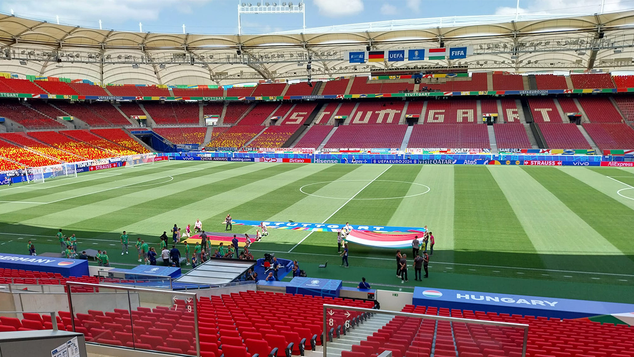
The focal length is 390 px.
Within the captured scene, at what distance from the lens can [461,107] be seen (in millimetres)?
74312

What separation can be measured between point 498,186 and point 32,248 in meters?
34.2

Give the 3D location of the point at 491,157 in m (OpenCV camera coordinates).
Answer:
(22.79, -2.69, 50.94)

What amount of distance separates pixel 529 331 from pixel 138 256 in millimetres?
17601

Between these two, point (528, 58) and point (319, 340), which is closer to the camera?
point (319, 340)

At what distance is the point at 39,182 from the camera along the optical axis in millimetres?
41500

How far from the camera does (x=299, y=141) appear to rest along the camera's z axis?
2793 inches

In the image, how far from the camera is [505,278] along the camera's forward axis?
1627 cm

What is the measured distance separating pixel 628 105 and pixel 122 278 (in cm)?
8025

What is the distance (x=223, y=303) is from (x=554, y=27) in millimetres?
57504

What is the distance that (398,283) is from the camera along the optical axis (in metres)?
16.3

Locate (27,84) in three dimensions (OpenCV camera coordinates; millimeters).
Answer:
(-48487, -15735, 65312)

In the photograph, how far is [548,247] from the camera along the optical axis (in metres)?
19.7

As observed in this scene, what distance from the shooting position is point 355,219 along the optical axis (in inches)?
990

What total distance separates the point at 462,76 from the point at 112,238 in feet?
219

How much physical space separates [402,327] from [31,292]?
7728mm

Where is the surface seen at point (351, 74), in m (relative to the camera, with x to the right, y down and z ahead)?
(7.00, -21.05, 78.94)

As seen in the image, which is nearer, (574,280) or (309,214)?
(574,280)

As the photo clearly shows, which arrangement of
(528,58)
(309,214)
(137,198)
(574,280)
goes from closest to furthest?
1. (574,280)
2. (309,214)
3. (137,198)
4. (528,58)

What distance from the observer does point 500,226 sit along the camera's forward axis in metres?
23.4

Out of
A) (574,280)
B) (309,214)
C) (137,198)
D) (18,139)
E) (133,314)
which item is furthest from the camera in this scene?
(18,139)

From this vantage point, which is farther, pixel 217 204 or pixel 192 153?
pixel 192 153

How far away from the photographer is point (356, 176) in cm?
4266
